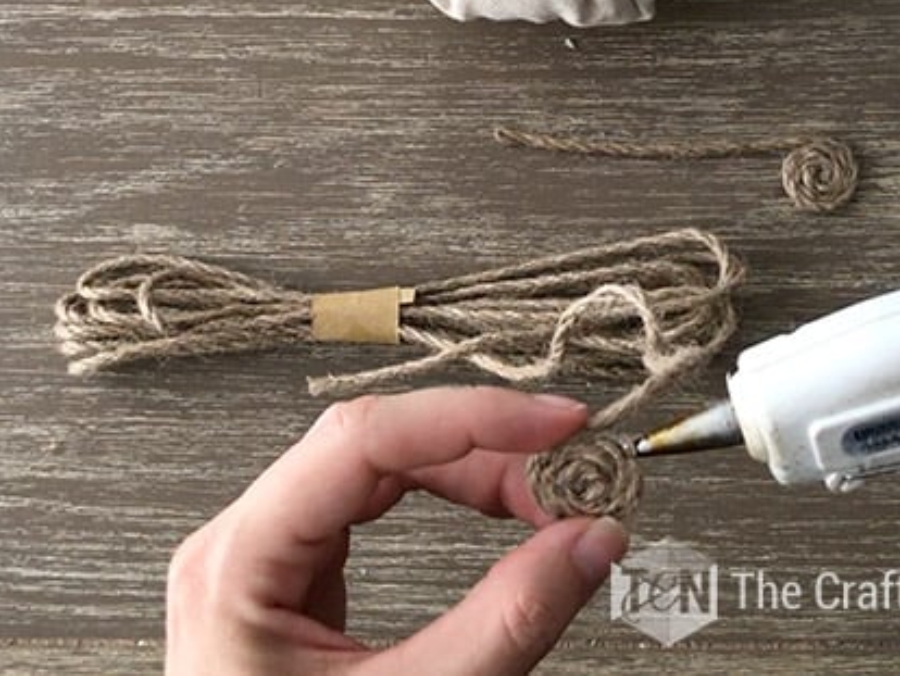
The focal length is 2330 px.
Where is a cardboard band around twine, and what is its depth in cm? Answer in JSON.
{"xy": [361, 316], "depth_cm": 71.4}
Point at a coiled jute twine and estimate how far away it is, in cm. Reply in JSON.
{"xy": [446, 327], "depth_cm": 71.6}
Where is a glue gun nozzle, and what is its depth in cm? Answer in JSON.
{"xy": [694, 433], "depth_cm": 59.7}
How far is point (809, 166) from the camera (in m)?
0.72
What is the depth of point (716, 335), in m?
0.71
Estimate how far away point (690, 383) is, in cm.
71.4
